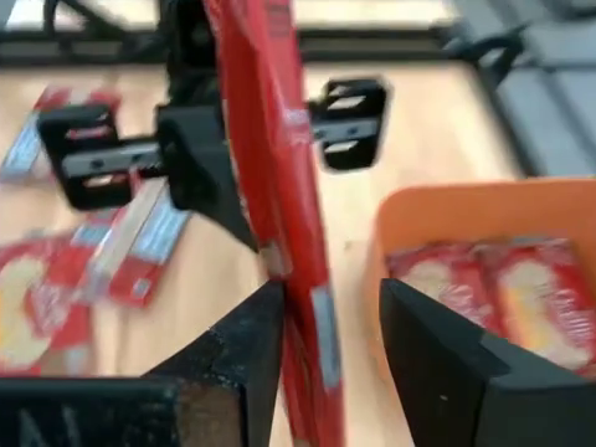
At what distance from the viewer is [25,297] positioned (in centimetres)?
37.8

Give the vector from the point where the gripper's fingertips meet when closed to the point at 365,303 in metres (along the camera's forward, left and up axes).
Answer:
(0.297, -0.060, -0.062)

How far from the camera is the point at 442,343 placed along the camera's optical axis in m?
0.07

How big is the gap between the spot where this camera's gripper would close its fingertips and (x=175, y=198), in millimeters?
115

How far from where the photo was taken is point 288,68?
8.5 cm

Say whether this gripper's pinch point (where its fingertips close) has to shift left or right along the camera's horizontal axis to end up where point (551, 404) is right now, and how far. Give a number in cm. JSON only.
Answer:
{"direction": "right", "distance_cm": 2.0}

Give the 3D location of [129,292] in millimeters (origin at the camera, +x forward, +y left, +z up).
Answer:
(386, 164, -67)

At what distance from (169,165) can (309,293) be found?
120 millimetres

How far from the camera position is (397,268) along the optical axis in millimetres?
405

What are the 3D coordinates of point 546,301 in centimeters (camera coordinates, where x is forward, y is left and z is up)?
(39.4, -24.3, -7.6)

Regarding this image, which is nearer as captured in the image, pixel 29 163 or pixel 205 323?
pixel 205 323

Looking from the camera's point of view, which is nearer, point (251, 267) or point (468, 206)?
point (468, 206)

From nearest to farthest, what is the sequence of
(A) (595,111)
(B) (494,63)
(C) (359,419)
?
(C) (359,419), (B) (494,63), (A) (595,111)

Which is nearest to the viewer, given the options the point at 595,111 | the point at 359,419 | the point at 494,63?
the point at 359,419

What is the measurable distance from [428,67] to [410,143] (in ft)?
0.54

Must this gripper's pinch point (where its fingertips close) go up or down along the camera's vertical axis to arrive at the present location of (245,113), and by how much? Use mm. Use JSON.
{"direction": "up", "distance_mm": 45}

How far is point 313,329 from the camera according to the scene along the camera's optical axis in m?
0.09

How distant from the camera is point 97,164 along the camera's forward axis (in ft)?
0.65

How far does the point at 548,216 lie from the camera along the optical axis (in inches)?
15.71

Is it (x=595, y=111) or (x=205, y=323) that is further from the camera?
(x=595, y=111)

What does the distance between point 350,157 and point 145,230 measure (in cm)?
27.1

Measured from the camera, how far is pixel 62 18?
1.906 ft

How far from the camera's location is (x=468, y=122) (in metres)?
0.57

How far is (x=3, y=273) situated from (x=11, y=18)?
0.42 m

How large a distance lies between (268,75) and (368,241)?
38.5 cm

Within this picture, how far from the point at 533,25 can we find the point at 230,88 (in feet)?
8.49

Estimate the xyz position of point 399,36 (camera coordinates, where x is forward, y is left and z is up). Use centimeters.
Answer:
(63.1, -15.8, 29.3)
